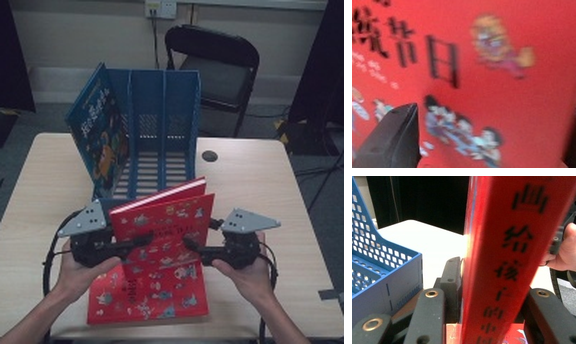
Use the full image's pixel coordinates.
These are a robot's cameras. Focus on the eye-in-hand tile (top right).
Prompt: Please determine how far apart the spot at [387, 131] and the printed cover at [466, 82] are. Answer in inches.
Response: 1.2

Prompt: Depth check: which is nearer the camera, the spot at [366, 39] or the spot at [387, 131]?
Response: spot at [387, 131]

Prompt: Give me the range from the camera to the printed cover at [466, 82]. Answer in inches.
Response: 3.6

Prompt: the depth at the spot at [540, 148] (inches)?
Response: 3.0

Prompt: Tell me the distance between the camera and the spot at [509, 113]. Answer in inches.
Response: 3.1

